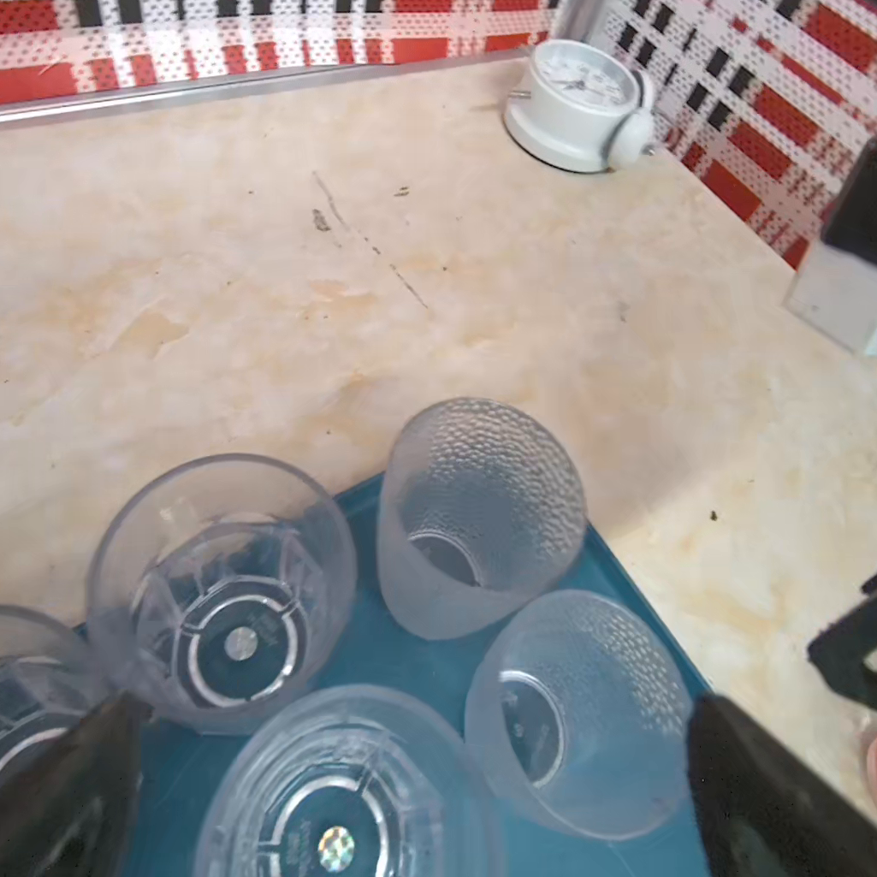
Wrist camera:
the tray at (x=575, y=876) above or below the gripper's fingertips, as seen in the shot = below
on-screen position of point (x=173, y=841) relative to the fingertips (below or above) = below
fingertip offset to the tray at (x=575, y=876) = 7.0 centimetres to the right, then 19.1 centimetres down, then 7.1 centimetres forward
